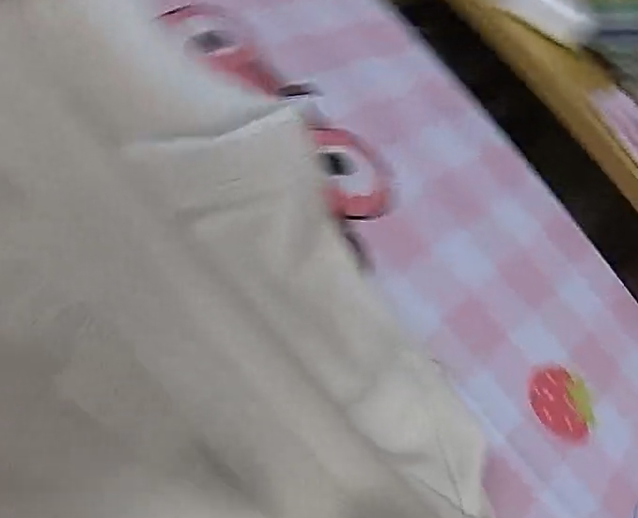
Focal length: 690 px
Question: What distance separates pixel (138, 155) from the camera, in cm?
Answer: 26.6

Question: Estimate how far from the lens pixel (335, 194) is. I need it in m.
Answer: 0.304

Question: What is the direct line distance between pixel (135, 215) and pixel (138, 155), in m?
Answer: 0.029

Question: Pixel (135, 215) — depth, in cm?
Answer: 25.0

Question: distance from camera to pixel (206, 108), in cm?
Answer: 29.5

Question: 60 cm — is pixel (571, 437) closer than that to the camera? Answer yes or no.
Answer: yes

